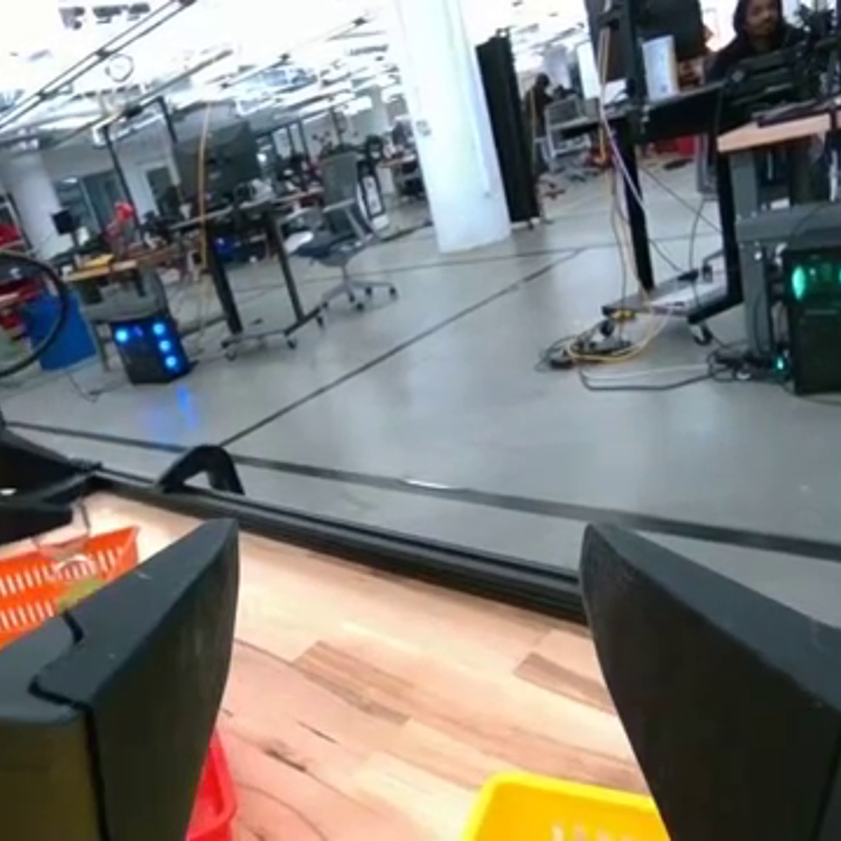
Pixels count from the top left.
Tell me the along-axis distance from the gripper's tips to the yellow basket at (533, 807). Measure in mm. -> approx. 83 millimeters
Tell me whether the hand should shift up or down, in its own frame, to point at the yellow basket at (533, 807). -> down
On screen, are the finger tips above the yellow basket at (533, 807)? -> yes
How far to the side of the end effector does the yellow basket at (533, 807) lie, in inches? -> right by 2.0 inches
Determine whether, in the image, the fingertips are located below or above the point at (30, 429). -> below
